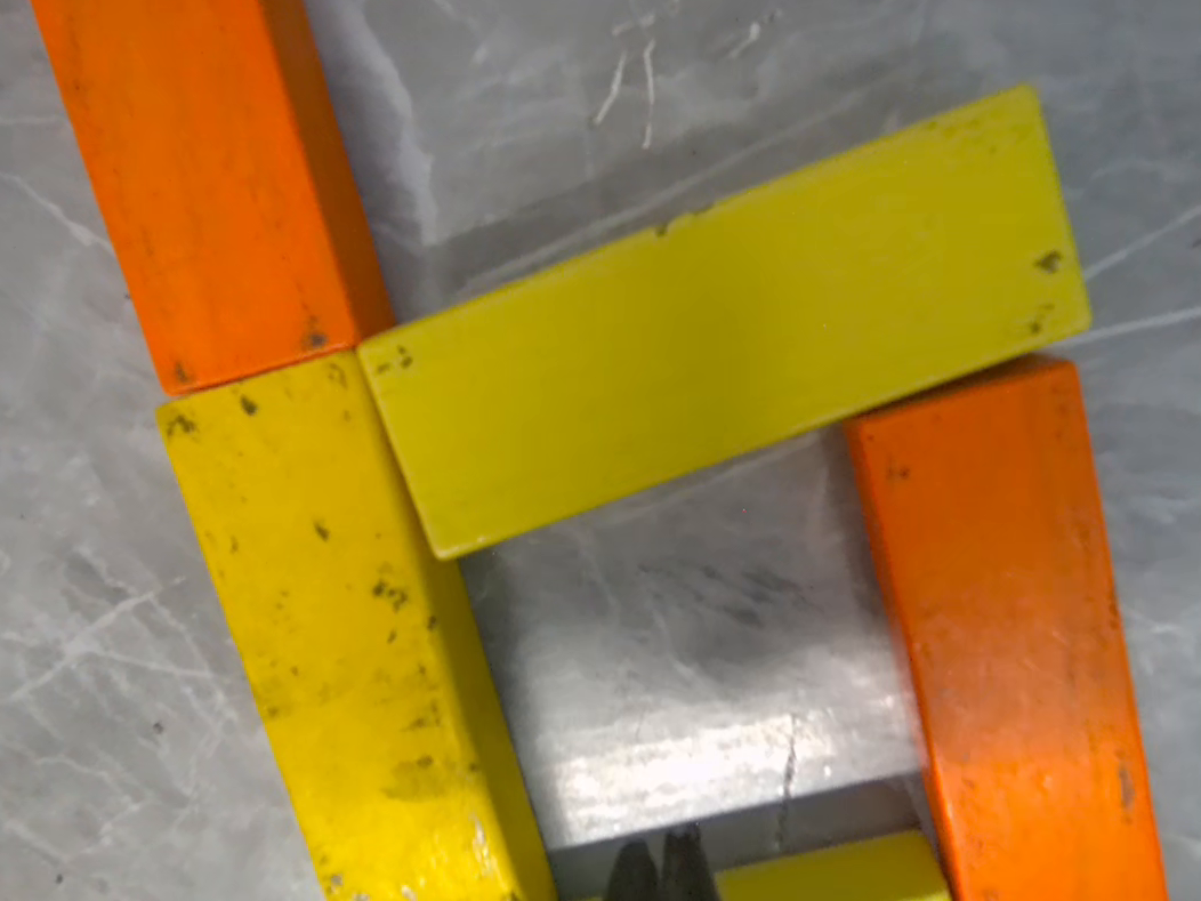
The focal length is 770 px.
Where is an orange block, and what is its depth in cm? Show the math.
Pixel: (973, 463)
Endpoints: (921, 715), (1128, 670)
Apparent size = sqrt((1128 - 921)**2 + (715 - 670)**2) = 212 px
Actual size ~ 2.8 cm
Depth = focal length * actual size / apparent size = 770 * 2.8 / 212 = 10.2 cm
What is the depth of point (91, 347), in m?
0.118
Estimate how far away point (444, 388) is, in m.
0.101
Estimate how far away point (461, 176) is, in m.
0.111
